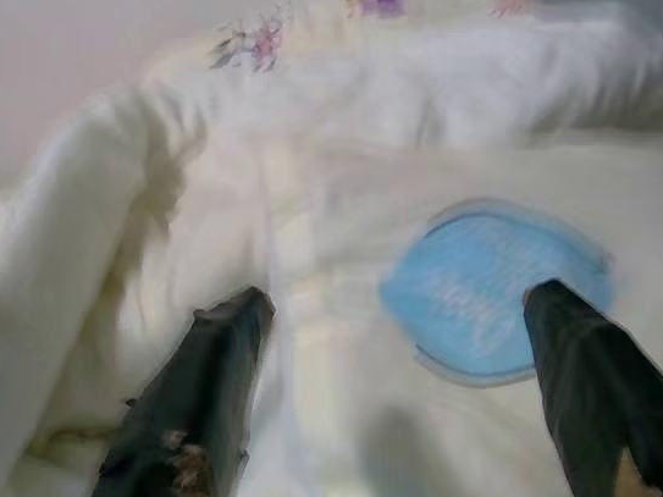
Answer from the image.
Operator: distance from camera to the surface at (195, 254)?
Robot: That's 35.7 centimeters.
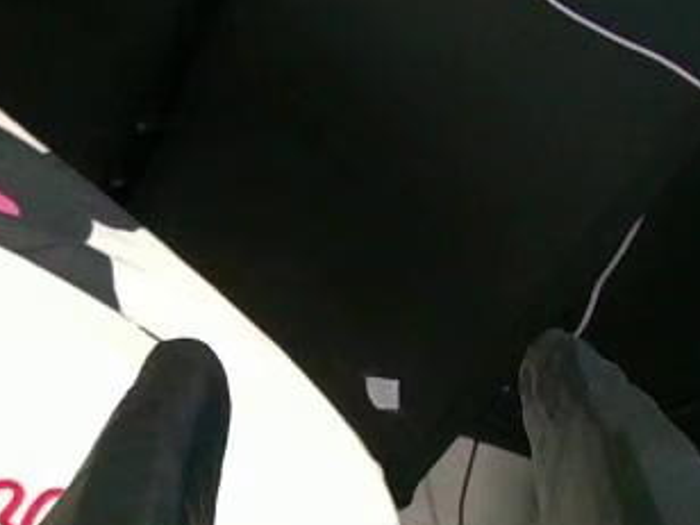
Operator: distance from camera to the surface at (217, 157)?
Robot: That's 95.1 centimeters.
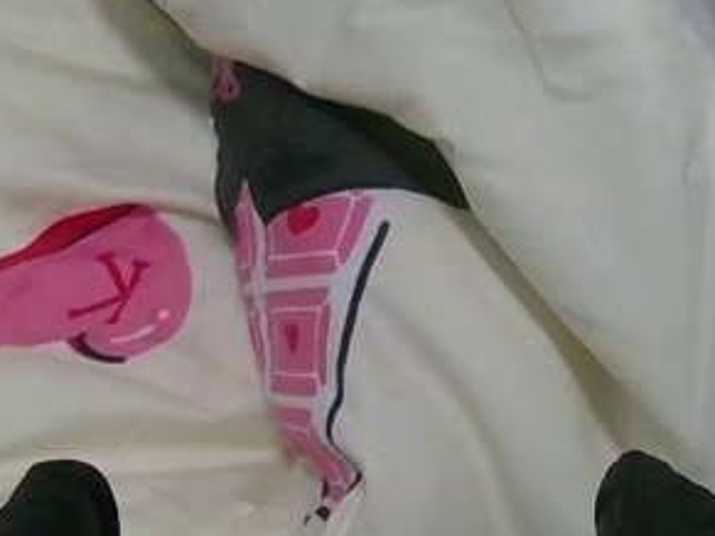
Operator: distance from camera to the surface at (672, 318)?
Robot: That's 20.6 centimeters.
